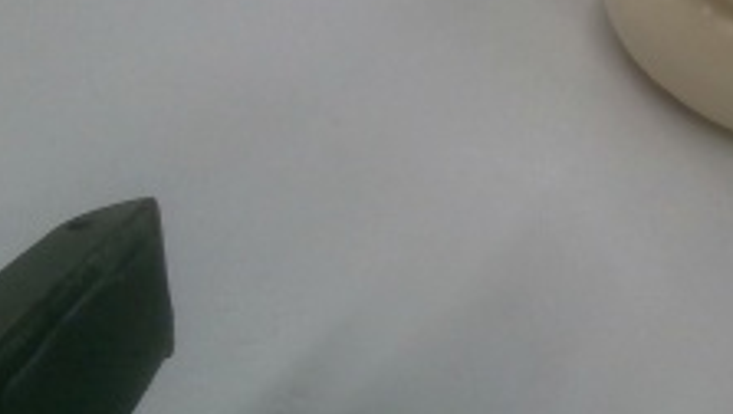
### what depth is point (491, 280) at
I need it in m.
Close to 0.155 m.

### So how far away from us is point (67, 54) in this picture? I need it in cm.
18.5 cm from the camera.

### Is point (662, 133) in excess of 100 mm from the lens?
yep

